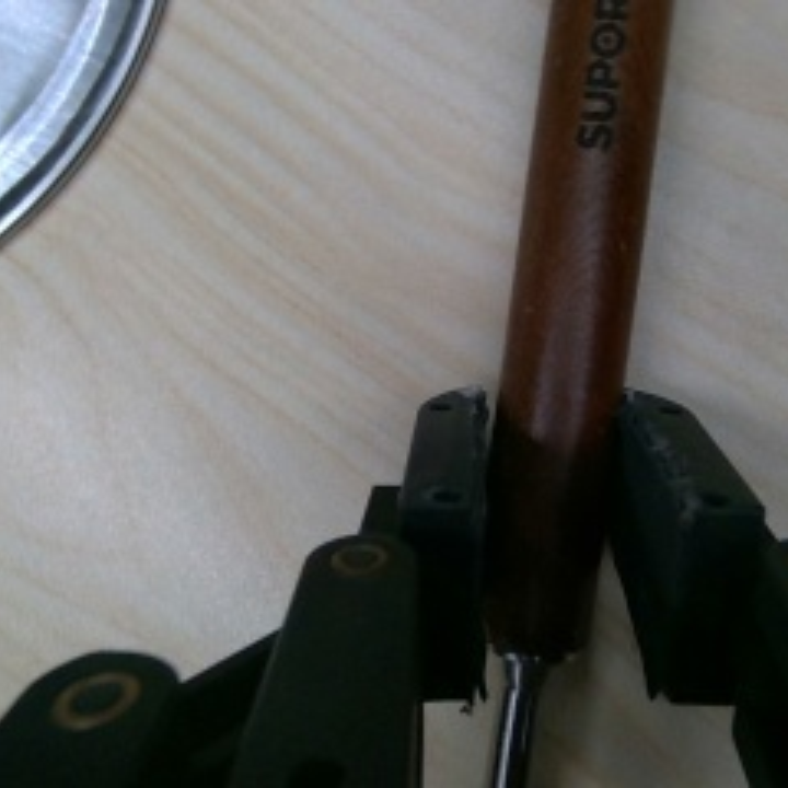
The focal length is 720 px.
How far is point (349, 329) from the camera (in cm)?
11.5
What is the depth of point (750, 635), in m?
0.069
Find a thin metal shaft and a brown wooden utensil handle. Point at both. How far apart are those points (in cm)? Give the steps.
Thin metal shaft: pixel (517, 723), depth ~ 8.6 cm
Brown wooden utensil handle: pixel (589, 247), depth ~ 8.3 cm
Offset in the image plane ~ 5.7 cm
Depth offset = 8.6 - 8.3 = 0.3 cm
Distance = sqrt(offset in the image plane**2 + depth offset**2) = sqrt(5.7**2 + 0.3**2) = 5.7 cm
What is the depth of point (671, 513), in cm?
7.1
